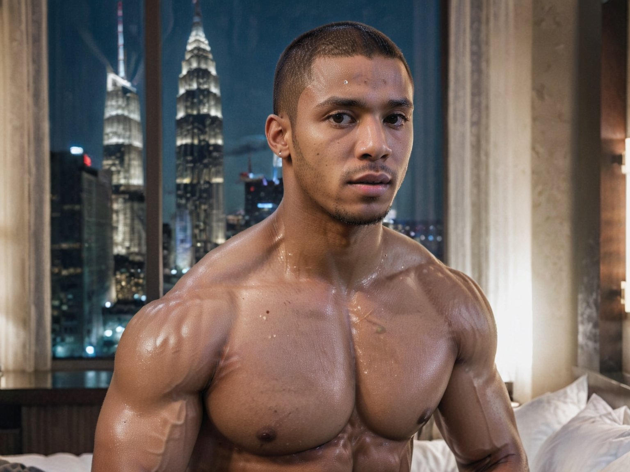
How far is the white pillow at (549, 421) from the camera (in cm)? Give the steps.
Endpoints: (587, 375), (524, 449)
Physical size ≈ 31.8 cm
Size in the image = √((587 - 524)² + (449 - 375)²) = 97 px
Focal length ≈ 640 px
Distance from the camera = focal length · physical size / size in the image = 640 · 31.8 / 97 = 209.8 cm
